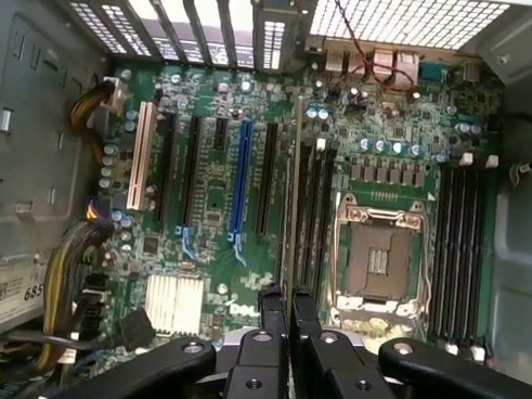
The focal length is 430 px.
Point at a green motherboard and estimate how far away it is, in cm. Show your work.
Position in the image: (263, 165)
Edges: (92, 201), (438, 206)
Apparent size = √((438 - 92)² + (206 - 201)²) = 346 px
Real size ≈ 27.1 cm
Distance = focal length · real size / apparent size = 430 · 27.1 / 346 = 33.7 cm
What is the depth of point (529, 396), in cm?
8.1
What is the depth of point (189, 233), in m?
0.340
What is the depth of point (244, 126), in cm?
33.9
